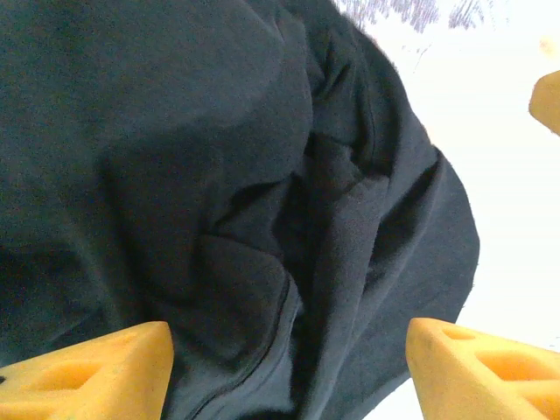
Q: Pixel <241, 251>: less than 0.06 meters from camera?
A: no
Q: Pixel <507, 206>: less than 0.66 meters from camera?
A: yes
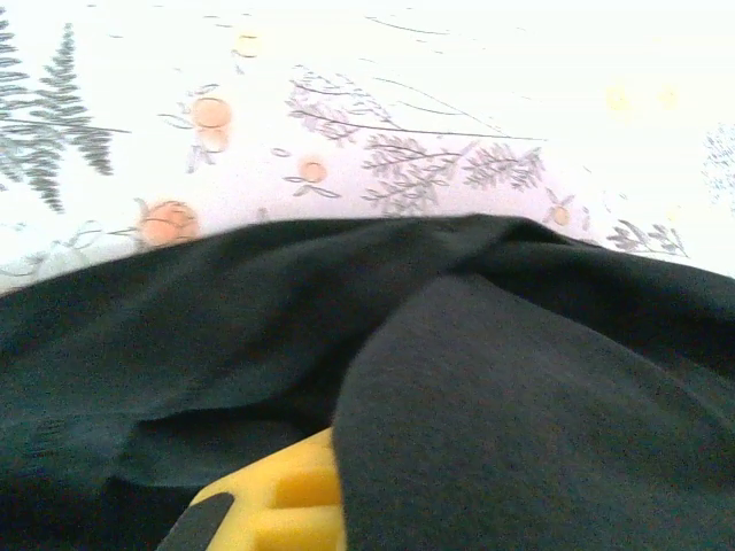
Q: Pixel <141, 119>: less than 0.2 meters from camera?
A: yes
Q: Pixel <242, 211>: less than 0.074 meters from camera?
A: no
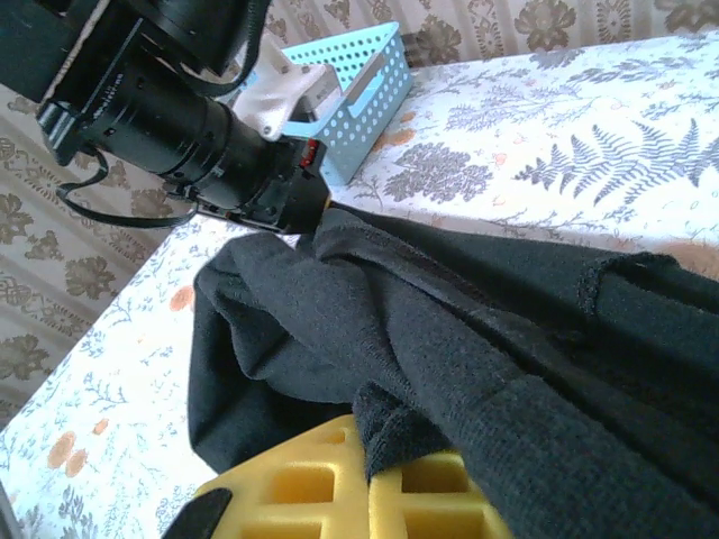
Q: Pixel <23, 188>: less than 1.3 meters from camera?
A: yes
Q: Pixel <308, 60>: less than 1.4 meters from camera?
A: yes
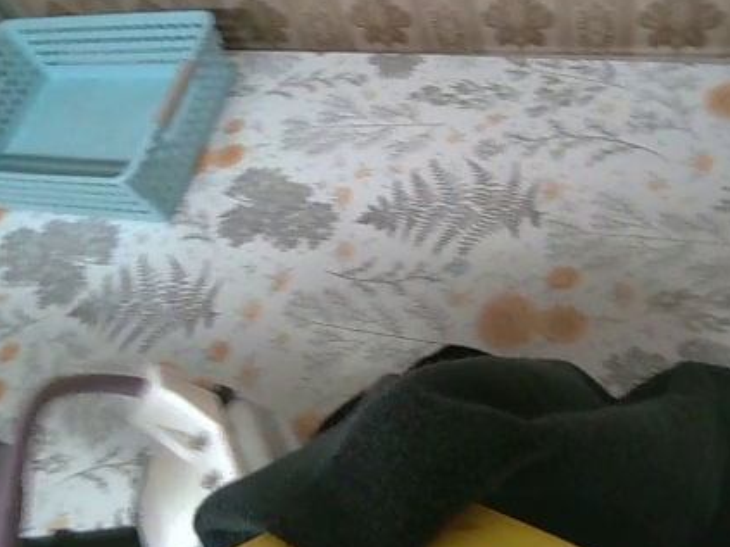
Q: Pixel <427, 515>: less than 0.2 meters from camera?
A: yes
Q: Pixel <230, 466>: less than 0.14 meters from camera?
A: no
